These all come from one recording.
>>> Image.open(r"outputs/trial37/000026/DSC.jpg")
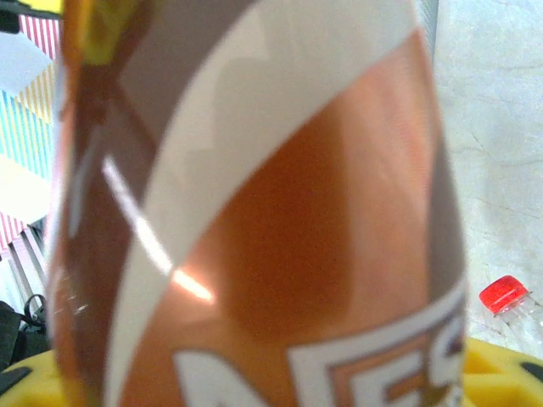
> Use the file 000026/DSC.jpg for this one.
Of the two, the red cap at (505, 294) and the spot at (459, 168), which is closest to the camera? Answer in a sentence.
The red cap at (505, 294) and the spot at (459, 168) differ in depth, and the closer of them is the red cap at (505, 294).
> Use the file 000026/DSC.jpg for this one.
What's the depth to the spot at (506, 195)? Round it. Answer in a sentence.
From the lens, the spot at (506, 195) is about 32 cm away.
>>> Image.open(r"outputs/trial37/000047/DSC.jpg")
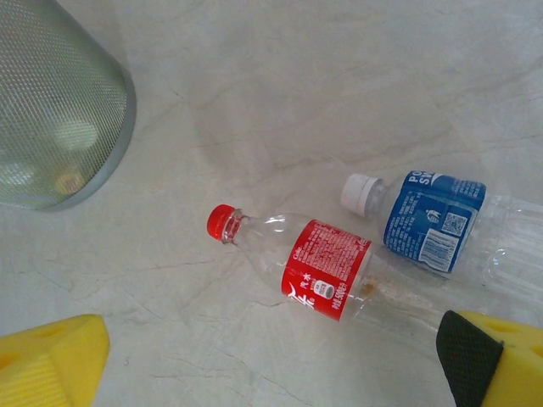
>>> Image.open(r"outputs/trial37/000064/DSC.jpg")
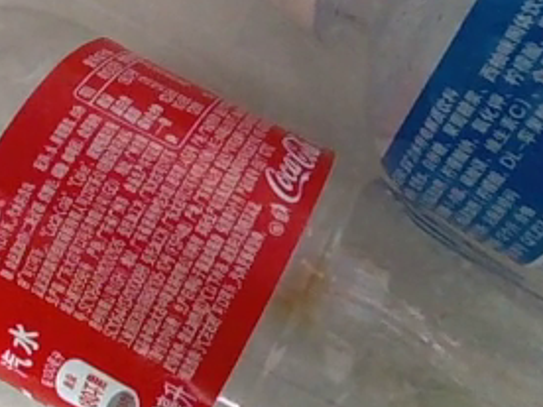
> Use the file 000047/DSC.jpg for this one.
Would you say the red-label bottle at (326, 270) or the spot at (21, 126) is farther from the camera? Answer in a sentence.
Of the red-label bottle at (326, 270) and the spot at (21, 126), the one sitting further away is the spot at (21, 126).
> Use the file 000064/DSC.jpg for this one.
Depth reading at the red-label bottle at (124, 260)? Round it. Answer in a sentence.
From the lens, the red-label bottle at (124, 260) is about 11 cm away.
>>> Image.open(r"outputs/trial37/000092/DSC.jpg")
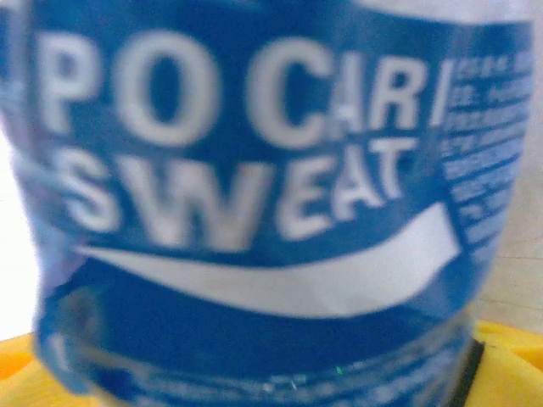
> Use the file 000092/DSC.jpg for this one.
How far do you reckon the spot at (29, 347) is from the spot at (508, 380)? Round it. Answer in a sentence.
In the real scene, the spot at (29, 347) and the spot at (508, 380) are separated by 10 cm, point to point.
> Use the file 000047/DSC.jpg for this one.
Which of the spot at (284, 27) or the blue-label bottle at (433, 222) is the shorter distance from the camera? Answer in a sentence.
In the comparison between the spot at (284, 27) and the blue-label bottle at (433, 222), the closer to the camera is the blue-label bottle at (433, 222).
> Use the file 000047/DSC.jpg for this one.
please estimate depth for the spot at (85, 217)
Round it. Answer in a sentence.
From the look of it, the spot at (85, 217) is 38 cm from the camera.
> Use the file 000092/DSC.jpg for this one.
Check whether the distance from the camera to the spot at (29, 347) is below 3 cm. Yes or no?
no
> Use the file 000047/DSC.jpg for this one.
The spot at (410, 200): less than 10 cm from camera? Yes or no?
no
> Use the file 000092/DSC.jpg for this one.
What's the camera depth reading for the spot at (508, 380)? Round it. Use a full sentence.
The distance from the camera to the spot at (508, 380) comes out to 6 cm.
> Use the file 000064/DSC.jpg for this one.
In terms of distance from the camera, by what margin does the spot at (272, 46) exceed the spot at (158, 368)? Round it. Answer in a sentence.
How much farther the spot at (272, 46) is than the spot at (158, 368) from the camera: 5 cm.
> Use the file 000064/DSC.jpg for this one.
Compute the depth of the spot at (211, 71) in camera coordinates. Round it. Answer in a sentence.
From the look of it, the spot at (211, 71) is 16 cm from the camera.
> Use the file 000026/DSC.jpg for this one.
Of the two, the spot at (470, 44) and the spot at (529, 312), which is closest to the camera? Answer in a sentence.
When the spot at (470, 44) and the spot at (529, 312) are compared by distance to the camera, the closer is the spot at (529, 312).
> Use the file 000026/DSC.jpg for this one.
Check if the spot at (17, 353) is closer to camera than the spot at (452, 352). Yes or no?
no
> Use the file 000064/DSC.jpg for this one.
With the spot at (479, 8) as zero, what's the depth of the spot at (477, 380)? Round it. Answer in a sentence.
The depth of the spot at (477, 380) exceeds that of the spot at (479, 8) by 7 cm.
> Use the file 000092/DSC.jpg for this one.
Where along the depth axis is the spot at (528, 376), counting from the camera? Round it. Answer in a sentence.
Measured from the camera, the spot at (528, 376) is 6 cm away.
